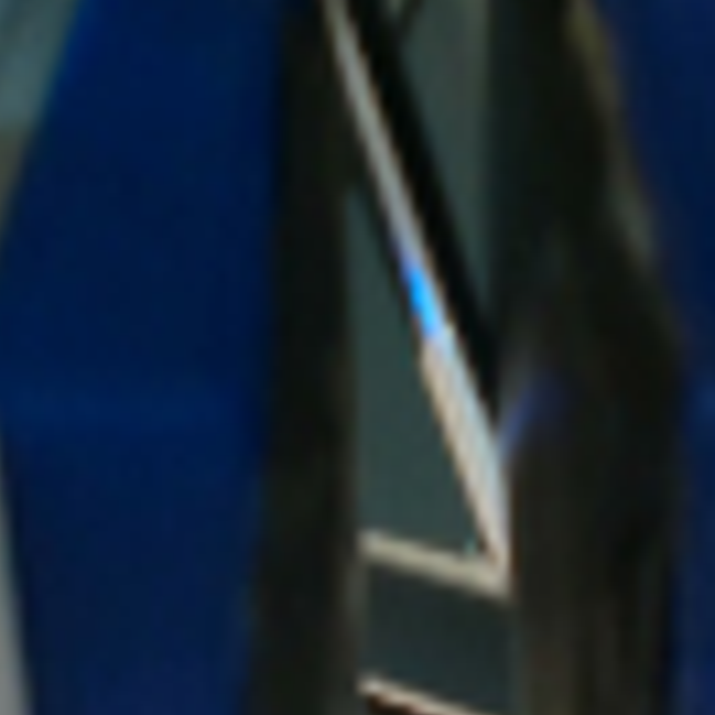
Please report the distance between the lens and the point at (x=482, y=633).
Approx. 13.3 cm.
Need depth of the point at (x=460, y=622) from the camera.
Approx. 13.5 cm.
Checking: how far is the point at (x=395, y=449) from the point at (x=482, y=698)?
Approx. 2.2 cm.
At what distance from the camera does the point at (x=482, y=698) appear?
Approx. 13.2 cm.
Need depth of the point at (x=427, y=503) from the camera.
Approx. 13.8 cm.
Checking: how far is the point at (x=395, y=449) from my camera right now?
Approx. 14.1 cm.
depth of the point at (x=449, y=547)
Approx. 13.6 cm.
